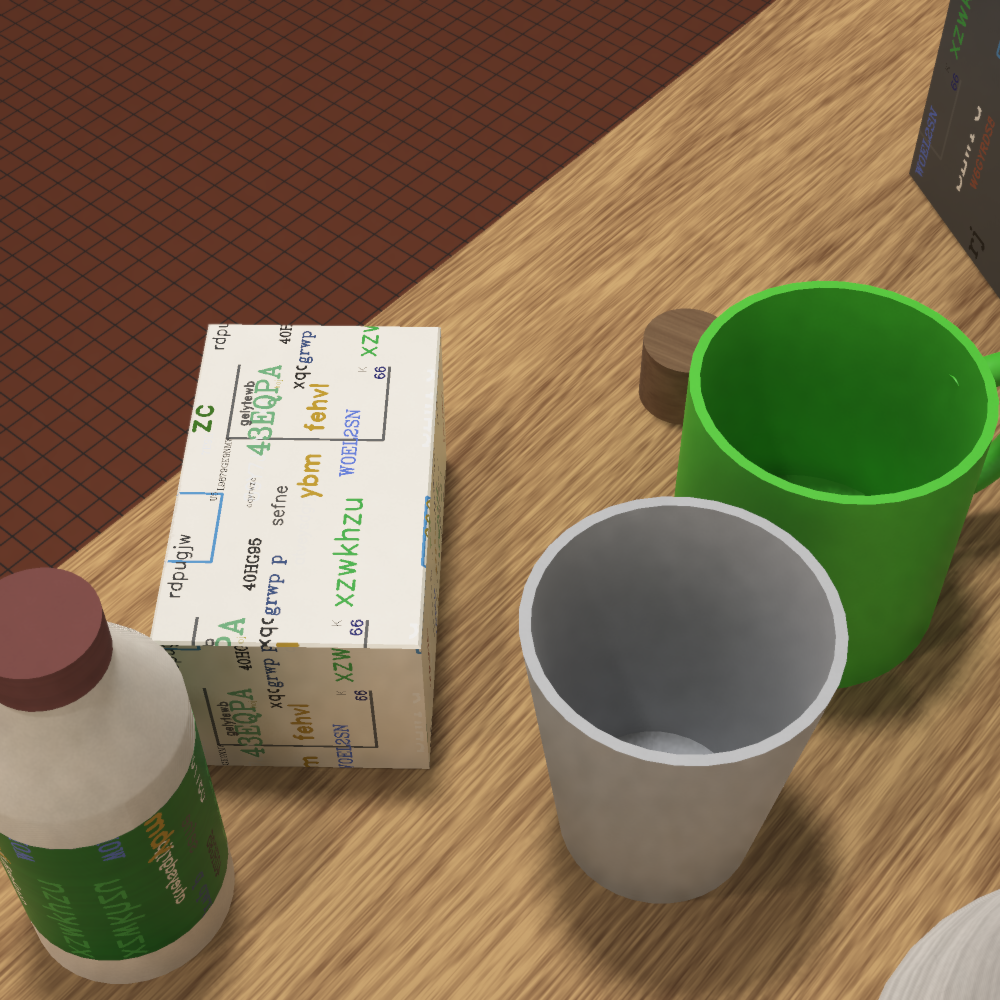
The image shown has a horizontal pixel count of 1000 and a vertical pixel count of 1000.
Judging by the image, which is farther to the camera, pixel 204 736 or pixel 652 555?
pixel 204 736

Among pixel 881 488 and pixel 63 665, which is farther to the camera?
pixel 881 488

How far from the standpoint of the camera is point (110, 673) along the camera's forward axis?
0.377m

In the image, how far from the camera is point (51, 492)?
62.94 inches

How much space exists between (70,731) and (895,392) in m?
0.271

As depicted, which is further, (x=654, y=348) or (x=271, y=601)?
(x=654, y=348)

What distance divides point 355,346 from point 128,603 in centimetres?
11.0

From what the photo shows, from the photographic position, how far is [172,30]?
6.803 ft

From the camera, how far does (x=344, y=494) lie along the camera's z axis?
473 mm

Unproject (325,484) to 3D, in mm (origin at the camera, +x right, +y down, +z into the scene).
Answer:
(-50, -4, 476)

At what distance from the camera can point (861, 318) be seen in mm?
497

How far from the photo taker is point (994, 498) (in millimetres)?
554

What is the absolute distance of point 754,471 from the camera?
445 mm

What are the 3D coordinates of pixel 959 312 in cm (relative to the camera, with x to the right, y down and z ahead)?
(16.8, -6.9, 61.0)

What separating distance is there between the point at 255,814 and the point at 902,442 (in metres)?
0.228

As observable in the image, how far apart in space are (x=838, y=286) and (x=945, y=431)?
0.179 ft

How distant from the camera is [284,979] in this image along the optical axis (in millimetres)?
448
